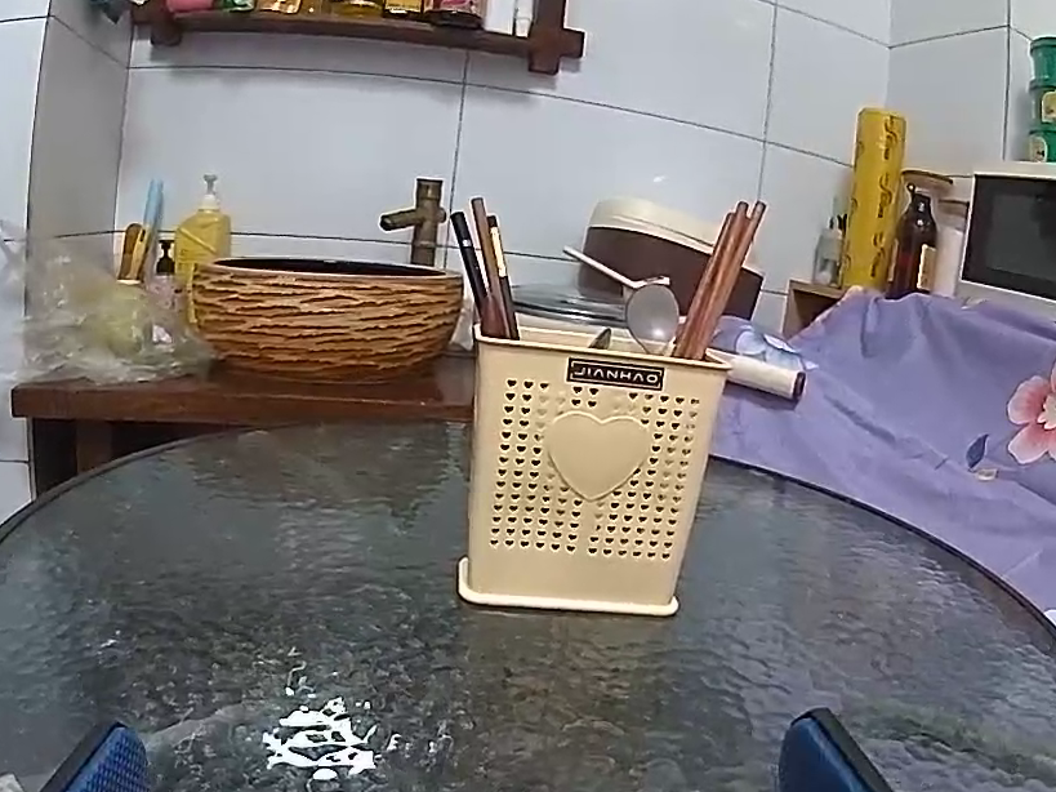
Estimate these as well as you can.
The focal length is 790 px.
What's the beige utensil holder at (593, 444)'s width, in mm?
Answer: approx. 133mm
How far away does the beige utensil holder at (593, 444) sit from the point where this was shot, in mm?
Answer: approx. 431mm
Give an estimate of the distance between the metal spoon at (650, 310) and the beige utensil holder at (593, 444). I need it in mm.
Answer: approx. 104mm
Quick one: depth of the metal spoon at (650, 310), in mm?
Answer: approx. 470mm
